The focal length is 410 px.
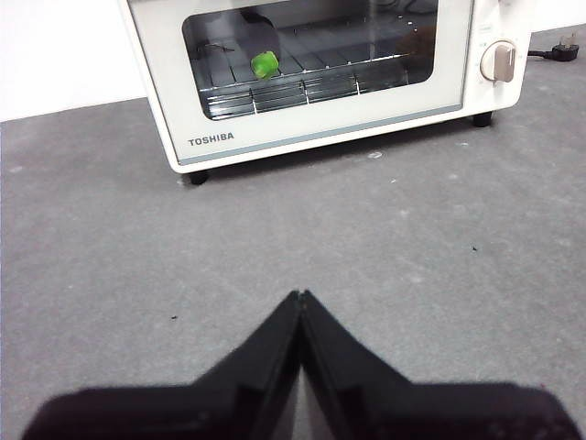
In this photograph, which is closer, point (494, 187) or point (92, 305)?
point (92, 305)

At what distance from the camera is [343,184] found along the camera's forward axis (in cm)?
40.0

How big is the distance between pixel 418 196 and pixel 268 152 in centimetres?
14.8

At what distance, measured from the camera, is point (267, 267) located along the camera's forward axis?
31.4 centimetres

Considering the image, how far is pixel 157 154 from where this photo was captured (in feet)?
1.656

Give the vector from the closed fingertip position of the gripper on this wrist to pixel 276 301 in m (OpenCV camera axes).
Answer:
(-0.017, 0.025, 0.161)

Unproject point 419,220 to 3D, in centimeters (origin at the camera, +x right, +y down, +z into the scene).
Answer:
(9.8, 0.0, 34.0)

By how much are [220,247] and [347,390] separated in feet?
0.935

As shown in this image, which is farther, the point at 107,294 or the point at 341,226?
the point at 341,226

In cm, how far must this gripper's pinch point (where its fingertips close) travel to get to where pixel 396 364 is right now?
13.4

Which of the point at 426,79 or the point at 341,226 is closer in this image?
the point at 341,226

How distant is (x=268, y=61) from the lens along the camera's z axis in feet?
1.214

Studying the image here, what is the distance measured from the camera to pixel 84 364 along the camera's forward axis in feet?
0.852

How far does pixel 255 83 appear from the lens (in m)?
0.375

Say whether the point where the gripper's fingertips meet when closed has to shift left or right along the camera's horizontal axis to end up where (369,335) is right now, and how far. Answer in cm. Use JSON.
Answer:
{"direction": "right", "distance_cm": 4.1}

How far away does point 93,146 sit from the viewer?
1.792 ft

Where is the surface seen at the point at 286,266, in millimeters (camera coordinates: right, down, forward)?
(-11, 34, 313)

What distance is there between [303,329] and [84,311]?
0.248 meters

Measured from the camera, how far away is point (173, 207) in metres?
0.399

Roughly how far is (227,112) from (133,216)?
0.434ft

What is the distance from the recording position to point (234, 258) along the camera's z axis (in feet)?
1.074

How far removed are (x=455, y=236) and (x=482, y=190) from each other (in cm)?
7.4

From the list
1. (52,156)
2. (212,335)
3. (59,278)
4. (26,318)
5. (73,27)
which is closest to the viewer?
(212,335)

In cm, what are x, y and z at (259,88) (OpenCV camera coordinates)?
(-3.7, -12.0, 37.8)

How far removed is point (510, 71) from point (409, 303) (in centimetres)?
26.6

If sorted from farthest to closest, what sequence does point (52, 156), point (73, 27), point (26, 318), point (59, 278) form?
point (73, 27) > point (52, 156) > point (59, 278) > point (26, 318)

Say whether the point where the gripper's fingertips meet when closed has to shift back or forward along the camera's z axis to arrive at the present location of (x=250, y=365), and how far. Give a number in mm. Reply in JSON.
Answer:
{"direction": "back", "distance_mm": 38}
